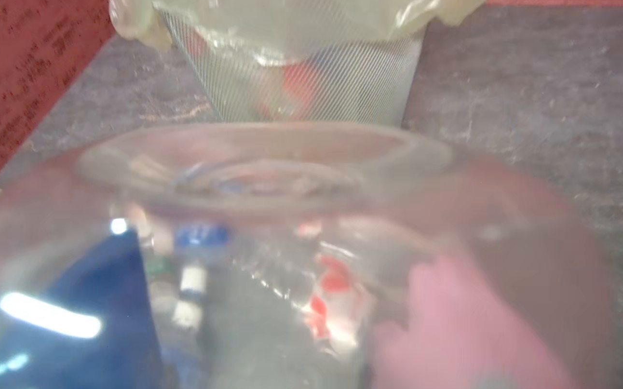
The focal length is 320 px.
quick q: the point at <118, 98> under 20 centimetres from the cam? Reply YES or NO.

NO.

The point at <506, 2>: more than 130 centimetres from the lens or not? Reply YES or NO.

NO.

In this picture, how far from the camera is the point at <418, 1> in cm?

18.7

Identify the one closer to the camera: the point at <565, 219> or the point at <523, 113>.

point at <565, 219>

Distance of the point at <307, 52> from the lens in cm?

20.4

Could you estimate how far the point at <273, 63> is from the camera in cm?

20.8

